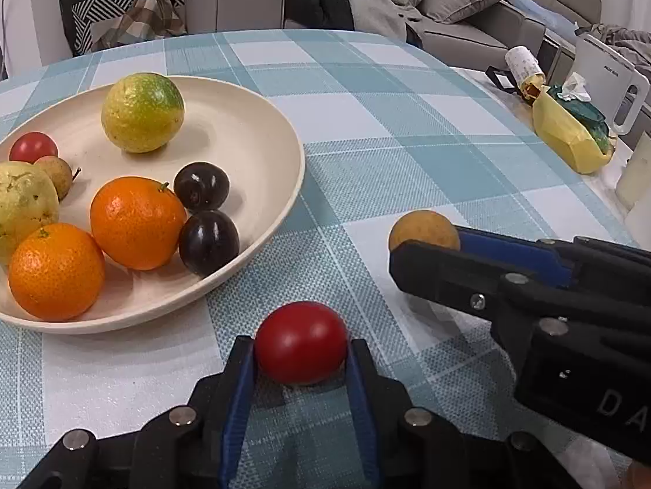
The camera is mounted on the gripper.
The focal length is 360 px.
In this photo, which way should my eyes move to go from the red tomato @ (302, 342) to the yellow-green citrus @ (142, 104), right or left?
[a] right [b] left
b
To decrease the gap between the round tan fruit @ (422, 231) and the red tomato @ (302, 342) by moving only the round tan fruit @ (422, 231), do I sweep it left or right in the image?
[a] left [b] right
a
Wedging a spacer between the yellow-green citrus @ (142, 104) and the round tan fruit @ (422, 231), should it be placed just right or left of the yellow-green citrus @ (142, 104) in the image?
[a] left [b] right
b
